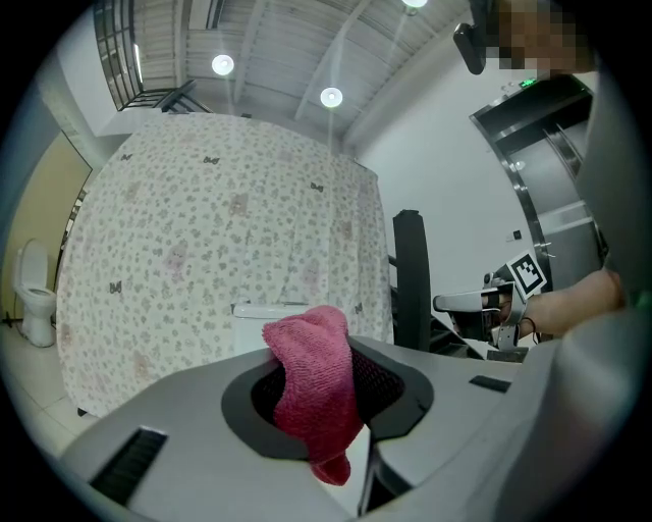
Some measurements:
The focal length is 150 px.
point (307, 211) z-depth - 2.6 feet
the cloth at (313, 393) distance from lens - 0.2 feet
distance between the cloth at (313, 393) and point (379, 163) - 11.8 feet
